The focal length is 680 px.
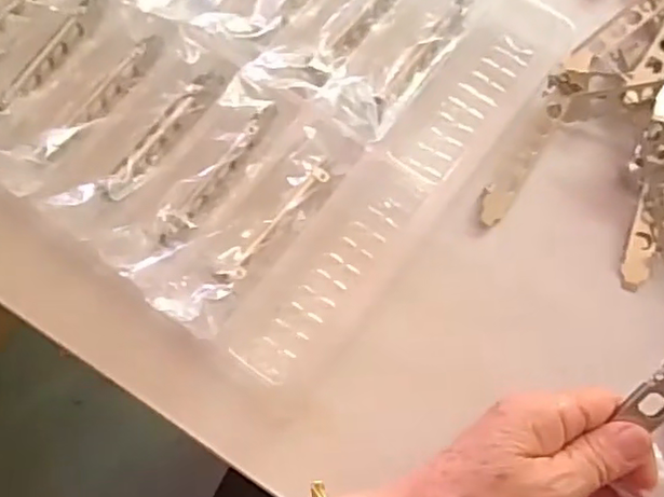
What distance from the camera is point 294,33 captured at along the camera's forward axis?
1.646 feet

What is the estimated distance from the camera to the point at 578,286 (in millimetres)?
469

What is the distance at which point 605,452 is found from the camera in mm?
323

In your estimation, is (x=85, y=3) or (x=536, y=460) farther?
(x=85, y=3)

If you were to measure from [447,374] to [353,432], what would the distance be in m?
0.076

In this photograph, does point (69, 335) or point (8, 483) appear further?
point (8, 483)

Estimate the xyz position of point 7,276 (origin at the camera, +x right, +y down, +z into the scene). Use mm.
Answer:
(-221, 21, 461)

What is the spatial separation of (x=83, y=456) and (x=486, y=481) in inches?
41.26

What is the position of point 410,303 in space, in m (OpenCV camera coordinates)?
(0.053, 0.040, 0.462)

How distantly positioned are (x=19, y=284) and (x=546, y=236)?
0.363 m

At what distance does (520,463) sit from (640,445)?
6.7 cm

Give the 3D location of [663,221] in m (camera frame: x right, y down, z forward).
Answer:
(0.227, -0.016, 0.479)

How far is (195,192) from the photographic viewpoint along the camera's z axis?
46.1 centimetres

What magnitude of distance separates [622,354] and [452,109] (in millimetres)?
208

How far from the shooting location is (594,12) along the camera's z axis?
0.546 meters

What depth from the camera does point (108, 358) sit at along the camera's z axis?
43.6 centimetres

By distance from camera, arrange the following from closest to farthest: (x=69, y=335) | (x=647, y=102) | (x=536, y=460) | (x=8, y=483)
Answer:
1. (x=536, y=460)
2. (x=69, y=335)
3. (x=647, y=102)
4. (x=8, y=483)

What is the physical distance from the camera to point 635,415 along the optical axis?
0.338m

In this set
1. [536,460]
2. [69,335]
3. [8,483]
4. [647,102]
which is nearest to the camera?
[536,460]

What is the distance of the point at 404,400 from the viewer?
1.485 feet

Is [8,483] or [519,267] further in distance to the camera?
[8,483]

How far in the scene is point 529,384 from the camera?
45.6 centimetres

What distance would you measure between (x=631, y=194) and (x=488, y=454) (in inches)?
10.10
